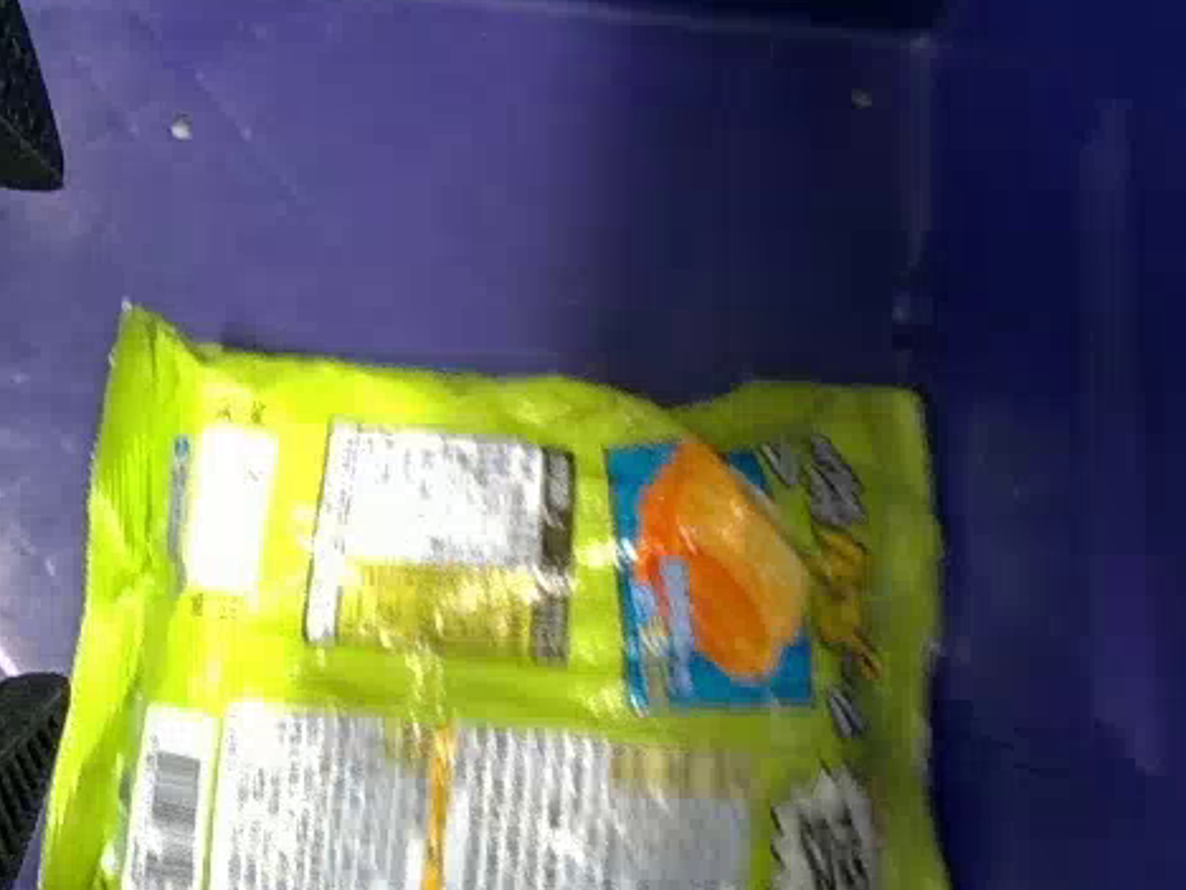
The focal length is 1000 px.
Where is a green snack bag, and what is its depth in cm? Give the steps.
Position in the image: (497, 663)
Edges: (81, 630), (928, 714)
Apparent size = √((928 − 81)² + (714 − 630)²) = 851 px
Real size ≈ 23.2 cm
Distance = focal length × real size / apparent size = 1000 × 23.2 / 851 = 27.3 cm
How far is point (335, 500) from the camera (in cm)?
25.9
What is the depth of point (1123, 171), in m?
0.23
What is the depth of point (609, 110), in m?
0.33
